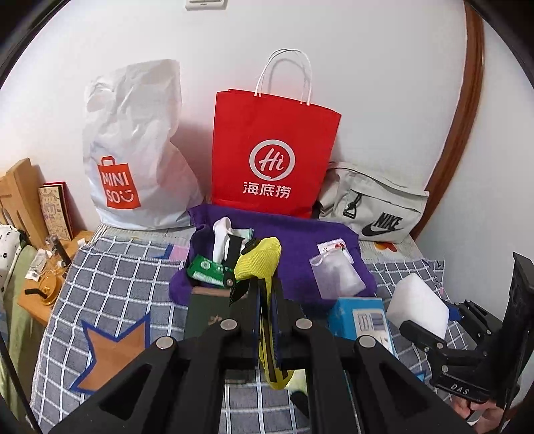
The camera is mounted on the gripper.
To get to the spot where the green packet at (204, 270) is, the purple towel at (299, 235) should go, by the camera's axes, 17.8 centimeters left, 5.6 centimeters down and 12.7 centimeters back.
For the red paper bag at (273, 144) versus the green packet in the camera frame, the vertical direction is up.
